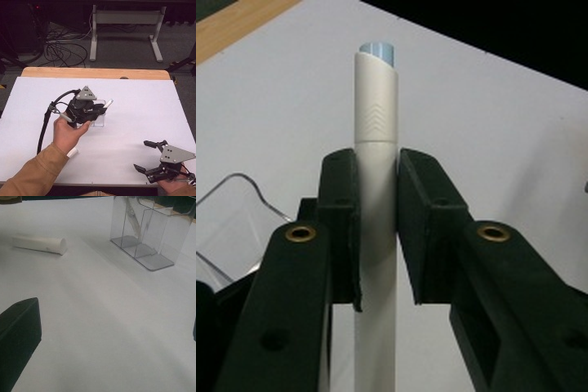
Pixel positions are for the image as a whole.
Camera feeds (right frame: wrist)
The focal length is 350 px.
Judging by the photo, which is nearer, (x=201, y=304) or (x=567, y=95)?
(x=201, y=304)

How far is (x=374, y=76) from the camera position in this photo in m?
0.09

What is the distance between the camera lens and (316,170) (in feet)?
1.06

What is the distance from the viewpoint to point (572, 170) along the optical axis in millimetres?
358

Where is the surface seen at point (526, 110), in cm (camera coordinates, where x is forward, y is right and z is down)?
(39.8, 14.3, -9.2)

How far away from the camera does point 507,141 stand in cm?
37.0

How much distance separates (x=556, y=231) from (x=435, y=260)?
26.5 cm

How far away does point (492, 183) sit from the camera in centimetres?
33.8

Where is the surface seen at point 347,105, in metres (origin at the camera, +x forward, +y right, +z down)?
(0.374, -0.049, -0.097)

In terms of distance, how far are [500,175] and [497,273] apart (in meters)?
0.29

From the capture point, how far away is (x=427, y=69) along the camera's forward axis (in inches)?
16.46

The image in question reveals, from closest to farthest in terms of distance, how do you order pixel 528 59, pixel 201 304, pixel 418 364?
pixel 201 304
pixel 418 364
pixel 528 59

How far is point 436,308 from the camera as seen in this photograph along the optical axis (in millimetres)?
263

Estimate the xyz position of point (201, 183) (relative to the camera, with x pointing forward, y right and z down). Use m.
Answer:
(0.298, -0.170, -0.011)

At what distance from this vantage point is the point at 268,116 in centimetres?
35.2

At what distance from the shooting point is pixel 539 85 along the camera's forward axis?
1.387 feet

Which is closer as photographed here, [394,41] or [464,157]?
[464,157]

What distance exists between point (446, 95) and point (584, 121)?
14.6cm

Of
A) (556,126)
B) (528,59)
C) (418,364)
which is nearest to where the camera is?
(418,364)

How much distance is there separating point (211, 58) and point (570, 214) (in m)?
0.41

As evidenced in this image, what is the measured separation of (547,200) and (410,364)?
19.3cm

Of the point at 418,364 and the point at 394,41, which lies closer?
the point at 418,364

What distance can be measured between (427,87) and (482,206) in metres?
0.16
